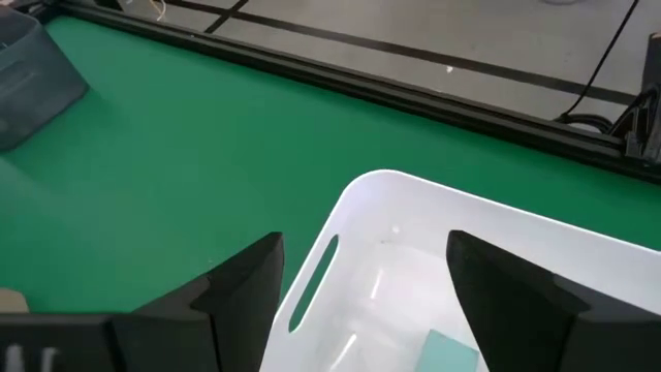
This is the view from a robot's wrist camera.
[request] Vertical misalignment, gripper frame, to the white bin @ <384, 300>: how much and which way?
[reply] Down: 92 millimeters
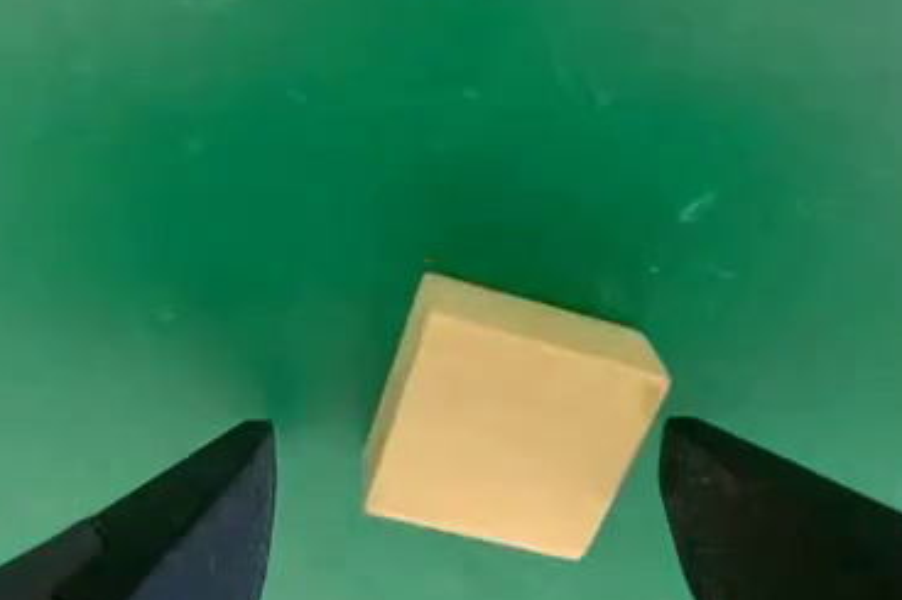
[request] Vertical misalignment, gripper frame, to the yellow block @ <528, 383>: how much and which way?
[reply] Up: 13 millimeters
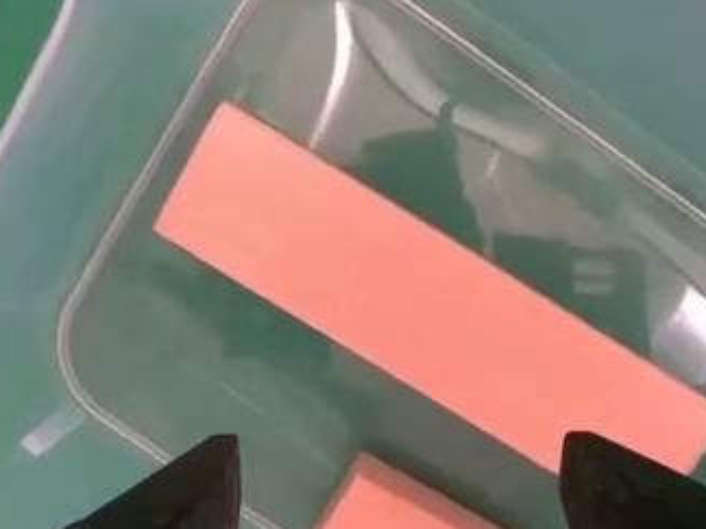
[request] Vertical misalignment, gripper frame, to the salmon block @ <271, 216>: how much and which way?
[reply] Up: 30 millimeters
